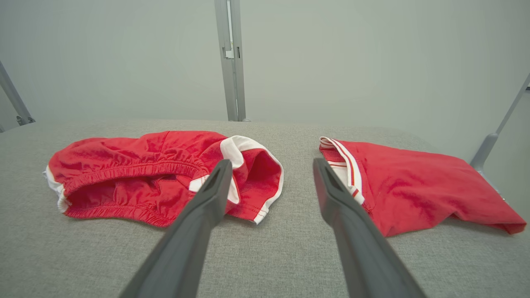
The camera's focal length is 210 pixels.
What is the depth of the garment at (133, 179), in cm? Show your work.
Actual size ≈ 29.6 cm
Edge pixels: (48, 183), (283, 174)
Size in the image = √((283 − 48)² + (183 − 174)²) = 235 px
Distance from the camera = focal length × actual size / size in the image = 210 × 29.6 / 235 = 26.5 cm
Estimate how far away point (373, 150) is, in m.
0.318
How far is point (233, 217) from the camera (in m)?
0.241
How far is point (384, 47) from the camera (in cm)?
64.1
